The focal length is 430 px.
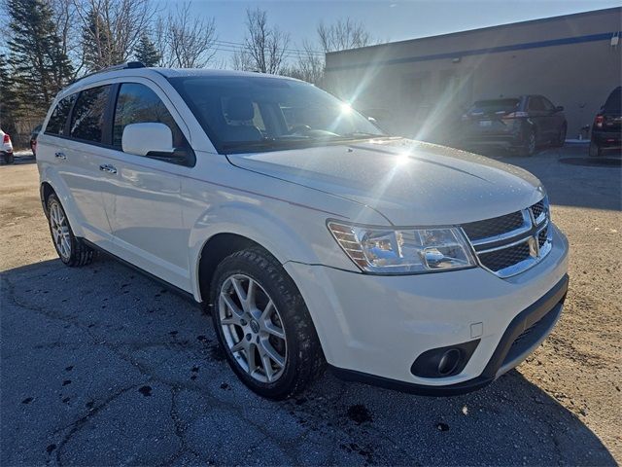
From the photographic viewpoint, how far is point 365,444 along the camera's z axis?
6.87ft

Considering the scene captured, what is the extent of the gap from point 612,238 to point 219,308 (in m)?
4.66

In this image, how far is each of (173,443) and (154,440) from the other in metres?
0.11

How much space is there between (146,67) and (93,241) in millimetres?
1650

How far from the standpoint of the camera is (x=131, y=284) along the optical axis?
4098 mm

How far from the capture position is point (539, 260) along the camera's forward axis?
2203mm

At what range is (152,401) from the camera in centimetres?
244

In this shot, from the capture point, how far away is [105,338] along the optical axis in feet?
10.3

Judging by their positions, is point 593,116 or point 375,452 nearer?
point 375,452

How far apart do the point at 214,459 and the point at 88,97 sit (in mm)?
3445

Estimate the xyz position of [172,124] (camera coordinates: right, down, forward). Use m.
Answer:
(-0.90, -0.71, 2.80)

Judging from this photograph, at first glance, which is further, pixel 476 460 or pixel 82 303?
pixel 82 303

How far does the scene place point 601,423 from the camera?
2193mm

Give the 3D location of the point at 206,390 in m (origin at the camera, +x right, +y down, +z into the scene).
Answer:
(-0.61, 0.92, 2.51)

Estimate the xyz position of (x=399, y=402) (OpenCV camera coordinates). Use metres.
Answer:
(0.49, 0.93, 2.39)

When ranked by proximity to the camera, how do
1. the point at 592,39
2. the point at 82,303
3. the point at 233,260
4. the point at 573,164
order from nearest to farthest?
the point at 233,260
the point at 82,303
the point at 573,164
the point at 592,39

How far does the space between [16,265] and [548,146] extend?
15.1 m

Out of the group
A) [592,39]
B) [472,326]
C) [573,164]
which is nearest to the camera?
[472,326]

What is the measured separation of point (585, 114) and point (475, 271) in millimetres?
18820

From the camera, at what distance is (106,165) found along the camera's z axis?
339 cm

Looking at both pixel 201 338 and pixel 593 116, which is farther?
pixel 593 116

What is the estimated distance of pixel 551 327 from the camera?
7.62 feet

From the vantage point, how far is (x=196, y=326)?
3281 millimetres
